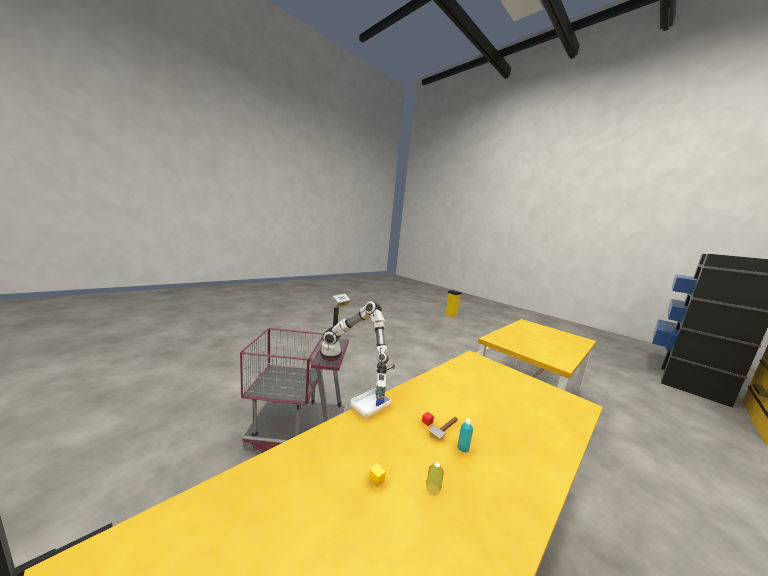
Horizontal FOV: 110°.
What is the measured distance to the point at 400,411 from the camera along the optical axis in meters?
1.757

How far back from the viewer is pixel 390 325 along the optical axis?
5.469 meters

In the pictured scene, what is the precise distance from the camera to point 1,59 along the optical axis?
4532mm

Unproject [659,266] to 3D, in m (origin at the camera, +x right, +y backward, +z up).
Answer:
(5.897, -5.807, 0.460)

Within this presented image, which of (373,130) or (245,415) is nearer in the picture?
(245,415)

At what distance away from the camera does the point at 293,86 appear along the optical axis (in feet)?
25.361

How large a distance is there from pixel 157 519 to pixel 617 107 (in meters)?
9.292

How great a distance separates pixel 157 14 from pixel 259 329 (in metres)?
6.944

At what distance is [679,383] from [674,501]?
2752mm

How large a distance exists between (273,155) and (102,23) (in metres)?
3.628

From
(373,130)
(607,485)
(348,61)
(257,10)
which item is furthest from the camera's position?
(373,130)

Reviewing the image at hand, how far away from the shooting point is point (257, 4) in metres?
6.736

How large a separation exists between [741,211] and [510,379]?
6.505 meters

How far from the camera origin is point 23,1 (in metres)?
4.551

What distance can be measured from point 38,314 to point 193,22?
6.669 m

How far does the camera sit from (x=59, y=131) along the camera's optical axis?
5105mm

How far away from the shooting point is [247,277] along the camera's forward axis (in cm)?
804.5

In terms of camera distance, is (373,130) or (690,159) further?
(373,130)

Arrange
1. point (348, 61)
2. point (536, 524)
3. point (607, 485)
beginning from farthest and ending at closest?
point (348, 61) > point (607, 485) > point (536, 524)

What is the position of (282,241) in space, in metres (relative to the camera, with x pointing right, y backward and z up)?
(-3.190, -8.528, 1.462)

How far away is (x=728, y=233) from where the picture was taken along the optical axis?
201.42 inches

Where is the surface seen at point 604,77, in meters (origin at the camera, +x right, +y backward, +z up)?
(5.019, -6.175, 4.791)

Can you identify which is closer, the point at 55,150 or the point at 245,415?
the point at 245,415
